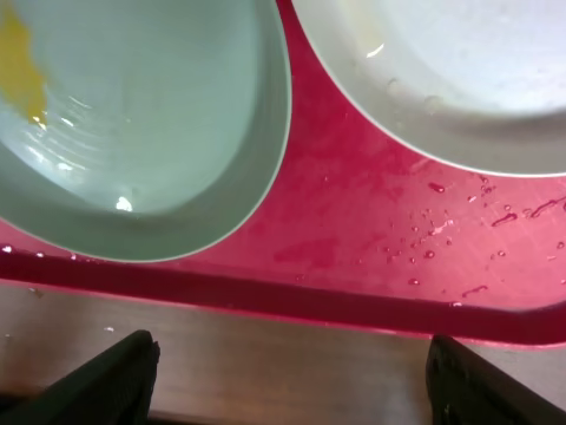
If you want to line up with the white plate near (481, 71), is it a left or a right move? The answer is right.
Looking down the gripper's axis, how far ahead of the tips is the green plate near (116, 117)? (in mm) 111 mm along the approach axis.
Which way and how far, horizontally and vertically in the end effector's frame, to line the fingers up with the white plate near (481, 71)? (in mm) It's 74 mm right and 59 mm up in the gripper's frame.
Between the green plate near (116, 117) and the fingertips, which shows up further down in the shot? In the shot, the fingertips appear further down.
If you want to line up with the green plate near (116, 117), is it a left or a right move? Left, no doubt.
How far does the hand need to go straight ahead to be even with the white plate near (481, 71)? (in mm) That'd be 85 mm.
